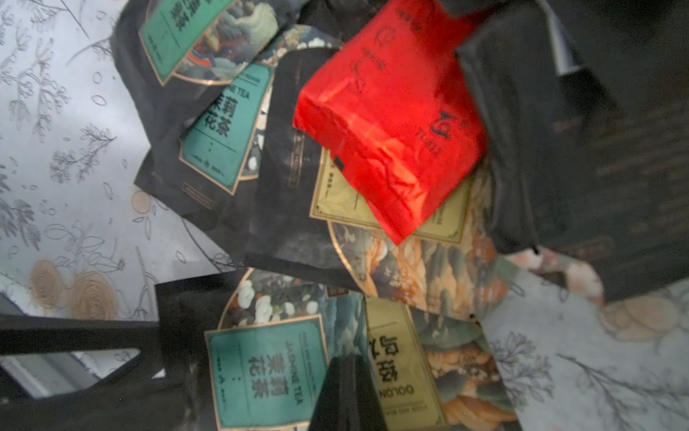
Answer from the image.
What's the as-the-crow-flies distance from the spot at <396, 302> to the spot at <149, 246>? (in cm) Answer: They're about 12.4 centimeters apart.
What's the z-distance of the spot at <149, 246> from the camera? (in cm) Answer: I'd estimate 13.1 centimeters.
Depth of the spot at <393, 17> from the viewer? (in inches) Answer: Around 2.9 inches.
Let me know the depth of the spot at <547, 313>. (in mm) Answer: The camera is 82 millimeters from the spot at <547, 313>.
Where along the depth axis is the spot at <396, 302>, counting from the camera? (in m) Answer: Roughly 0.090 meters from the viewpoint.
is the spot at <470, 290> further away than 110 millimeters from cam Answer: No.
